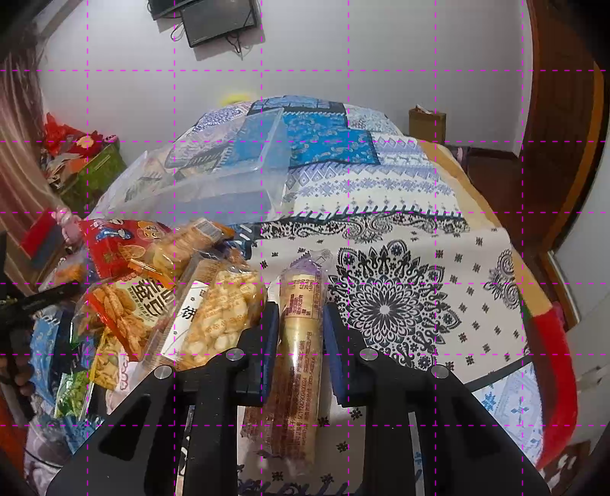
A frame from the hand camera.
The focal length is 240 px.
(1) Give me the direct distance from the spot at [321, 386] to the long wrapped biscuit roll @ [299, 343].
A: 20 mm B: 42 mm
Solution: B
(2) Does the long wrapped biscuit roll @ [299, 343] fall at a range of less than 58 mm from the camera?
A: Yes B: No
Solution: B
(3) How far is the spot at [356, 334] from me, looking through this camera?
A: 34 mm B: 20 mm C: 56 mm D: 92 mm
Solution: D
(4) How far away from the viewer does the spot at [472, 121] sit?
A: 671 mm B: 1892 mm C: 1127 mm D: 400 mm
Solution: C
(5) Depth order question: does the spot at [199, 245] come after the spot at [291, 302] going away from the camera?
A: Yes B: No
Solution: A
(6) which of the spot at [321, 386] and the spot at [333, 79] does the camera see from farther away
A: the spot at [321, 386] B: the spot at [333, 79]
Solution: B
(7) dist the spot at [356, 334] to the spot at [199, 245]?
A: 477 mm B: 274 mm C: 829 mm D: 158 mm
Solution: D
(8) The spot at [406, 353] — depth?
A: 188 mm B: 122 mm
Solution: B
